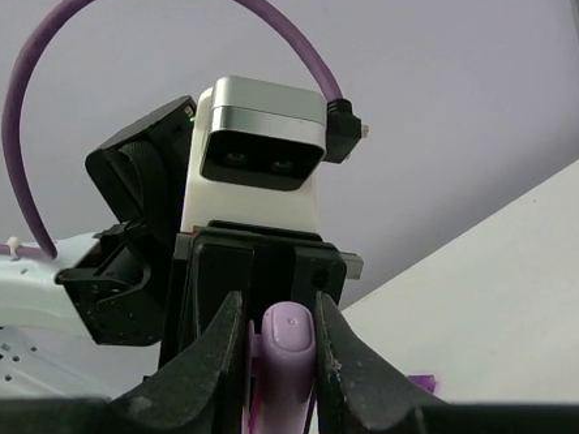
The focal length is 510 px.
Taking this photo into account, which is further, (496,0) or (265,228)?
(496,0)

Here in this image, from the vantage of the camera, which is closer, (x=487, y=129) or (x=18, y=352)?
(x=18, y=352)

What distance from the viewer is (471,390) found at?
52.7cm

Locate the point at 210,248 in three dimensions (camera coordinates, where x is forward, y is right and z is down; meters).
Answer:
(0.184, -0.028, 0.011)

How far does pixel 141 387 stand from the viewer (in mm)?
85

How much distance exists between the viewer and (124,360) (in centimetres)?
75.7

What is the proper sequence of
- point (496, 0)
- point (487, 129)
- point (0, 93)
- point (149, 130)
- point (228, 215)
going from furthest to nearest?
point (487, 129), point (496, 0), point (0, 93), point (149, 130), point (228, 215)

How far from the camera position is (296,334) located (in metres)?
0.120

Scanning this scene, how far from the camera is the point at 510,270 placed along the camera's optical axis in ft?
2.130

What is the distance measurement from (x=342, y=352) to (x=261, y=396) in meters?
0.036

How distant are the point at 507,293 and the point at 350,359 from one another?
1.918ft

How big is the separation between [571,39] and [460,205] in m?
0.302

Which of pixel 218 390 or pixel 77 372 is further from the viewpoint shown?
pixel 77 372

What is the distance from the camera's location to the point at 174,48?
2.143 feet

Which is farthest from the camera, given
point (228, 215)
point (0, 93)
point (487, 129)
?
point (487, 129)

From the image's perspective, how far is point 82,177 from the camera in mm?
664

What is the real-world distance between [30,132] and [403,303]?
536 mm

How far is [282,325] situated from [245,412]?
2.8 centimetres

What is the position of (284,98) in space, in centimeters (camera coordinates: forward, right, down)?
(17.8, -0.2, -4.1)

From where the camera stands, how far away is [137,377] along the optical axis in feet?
2.526

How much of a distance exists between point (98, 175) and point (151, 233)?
0.043m

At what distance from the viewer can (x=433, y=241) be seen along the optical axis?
32.73 inches

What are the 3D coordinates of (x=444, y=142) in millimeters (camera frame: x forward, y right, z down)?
(788, 237, -114)
